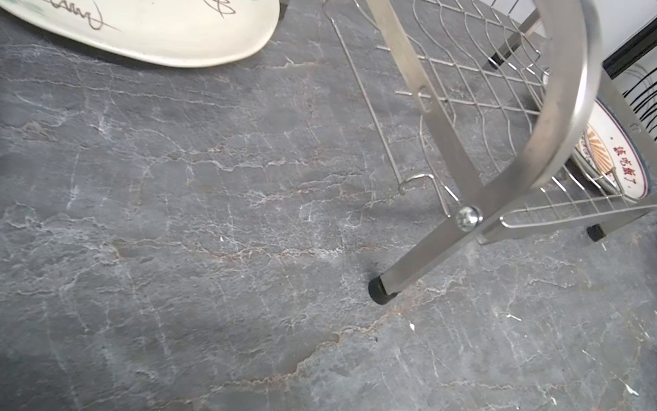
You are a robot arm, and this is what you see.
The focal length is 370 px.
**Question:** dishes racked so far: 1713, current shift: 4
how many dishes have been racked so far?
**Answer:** 1713 dishes have been racked so far.

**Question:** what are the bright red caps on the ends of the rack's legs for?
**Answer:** the caps are black, not red

**Question:** Depth to pixel (216, 223), please. Roughly is fine. Reply in plain English.
**Answer:** I'd say 196 mm.

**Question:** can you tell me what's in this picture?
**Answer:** a metal wire rack with a patterned dish in it stands on a grey, veined stone-look surface, with part of a cream dish with dark markings at the top left.

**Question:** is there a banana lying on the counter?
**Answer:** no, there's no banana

**Question:** What is the depth value of pixel (95, 407)? Roughly is fine. Reply in plain English.
**Answer:** That's 132 mm.

**Question:** What distance separates the rack leg located at (384, 293) from the camera? Roughly is fine. Reply in plain English.
**Answer:** I'd say 215 mm.

